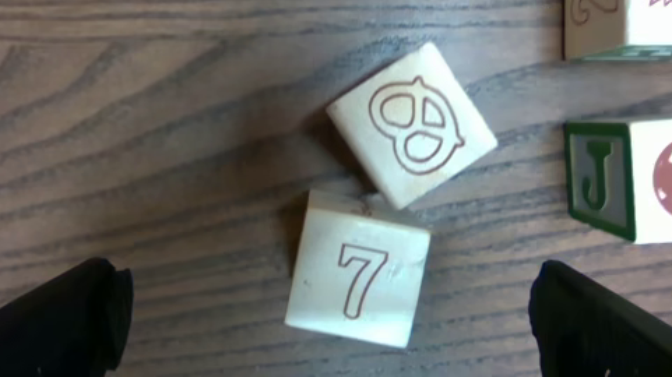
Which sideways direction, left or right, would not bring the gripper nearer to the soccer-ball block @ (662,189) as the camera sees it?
left
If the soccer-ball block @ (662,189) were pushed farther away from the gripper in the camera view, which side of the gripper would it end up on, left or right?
right
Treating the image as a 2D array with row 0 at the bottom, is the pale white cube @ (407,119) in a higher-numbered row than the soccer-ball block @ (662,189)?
yes
